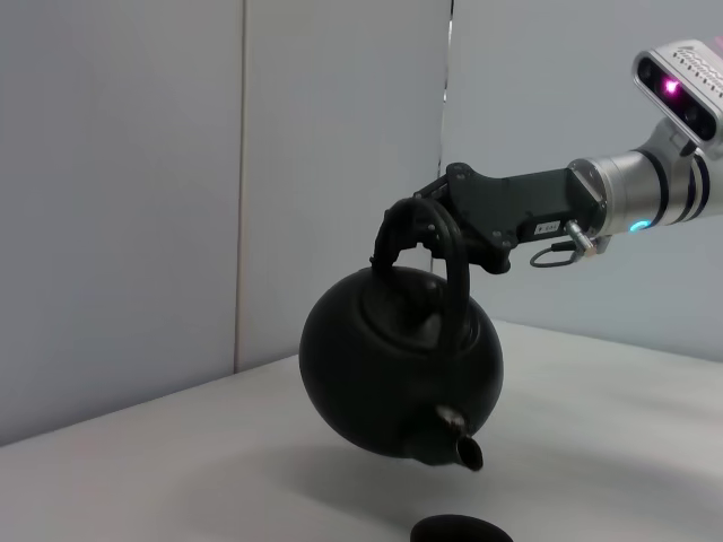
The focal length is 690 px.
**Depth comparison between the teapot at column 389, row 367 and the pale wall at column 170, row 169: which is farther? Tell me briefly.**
Probably the pale wall.

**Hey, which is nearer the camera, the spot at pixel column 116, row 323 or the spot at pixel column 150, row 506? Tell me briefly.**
The nearer one is the spot at pixel column 150, row 506.

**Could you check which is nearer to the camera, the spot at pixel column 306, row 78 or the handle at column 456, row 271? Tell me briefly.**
The handle at column 456, row 271.

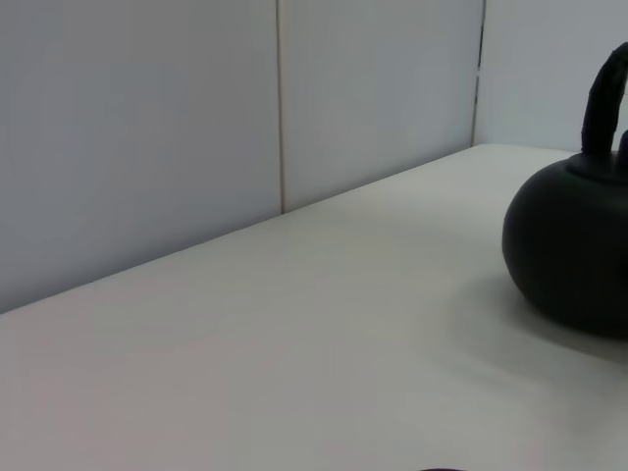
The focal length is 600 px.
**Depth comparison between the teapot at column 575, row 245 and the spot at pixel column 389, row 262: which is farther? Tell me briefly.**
Probably the spot at pixel column 389, row 262.

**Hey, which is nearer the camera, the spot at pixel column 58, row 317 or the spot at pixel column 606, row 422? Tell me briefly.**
The nearer one is the spot at pixel column 606, row 422.

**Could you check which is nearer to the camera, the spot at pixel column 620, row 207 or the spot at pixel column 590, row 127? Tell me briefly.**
The spot at pixel column 620, row 207.

